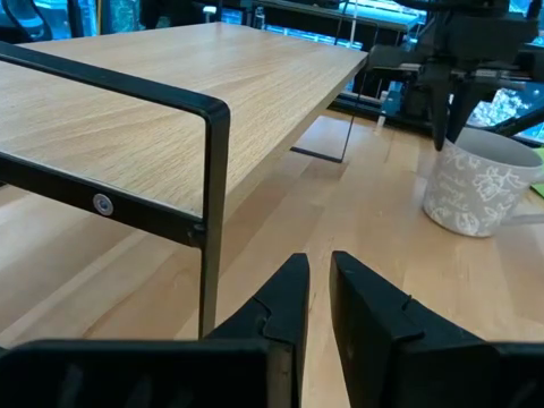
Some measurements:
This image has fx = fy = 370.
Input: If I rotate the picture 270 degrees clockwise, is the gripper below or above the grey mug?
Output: Below
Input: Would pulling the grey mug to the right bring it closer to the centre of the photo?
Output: No
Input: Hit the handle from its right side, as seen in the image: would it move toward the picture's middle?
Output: Yes
